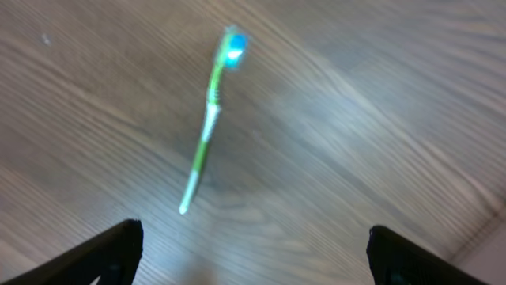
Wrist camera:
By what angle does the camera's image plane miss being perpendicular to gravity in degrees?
8°
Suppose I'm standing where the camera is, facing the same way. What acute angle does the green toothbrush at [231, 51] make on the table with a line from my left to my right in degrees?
70°
